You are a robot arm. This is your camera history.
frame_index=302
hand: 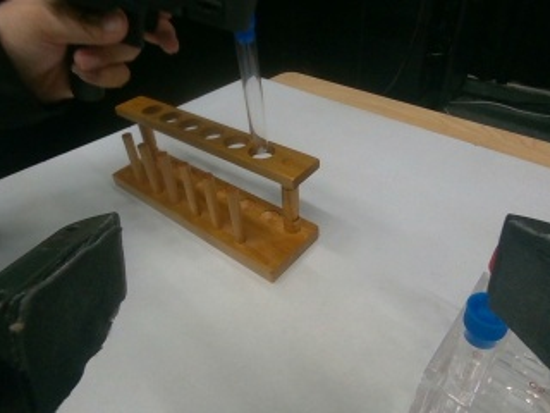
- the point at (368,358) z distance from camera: 254 mm
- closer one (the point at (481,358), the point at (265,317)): the point at (481,358)
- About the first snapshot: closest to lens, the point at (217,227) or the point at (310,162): the point at (310,162)
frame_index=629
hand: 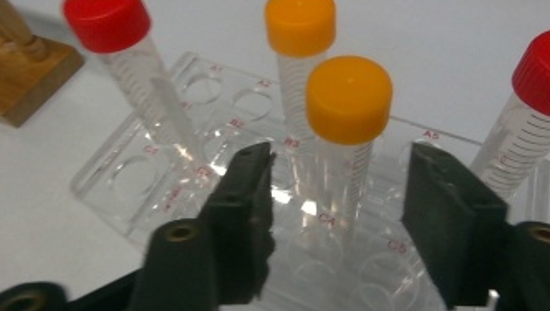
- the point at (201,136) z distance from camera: 143 mm
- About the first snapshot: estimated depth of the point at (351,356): 256 mm
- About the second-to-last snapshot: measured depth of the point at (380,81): 1565 mm
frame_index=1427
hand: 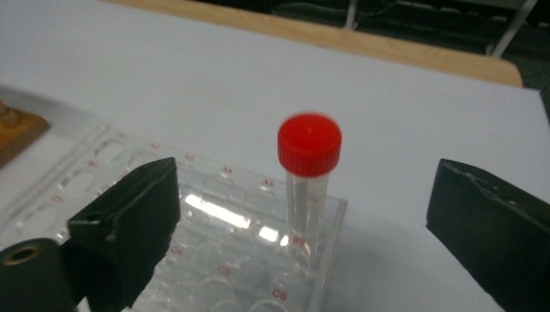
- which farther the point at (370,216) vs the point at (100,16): the point at (100,16)
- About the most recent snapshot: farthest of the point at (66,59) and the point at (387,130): the point at (66,59)
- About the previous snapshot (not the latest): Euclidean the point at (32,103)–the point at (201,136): 173 mm
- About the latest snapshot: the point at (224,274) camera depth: 118 mm
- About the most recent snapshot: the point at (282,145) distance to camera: 89 mm
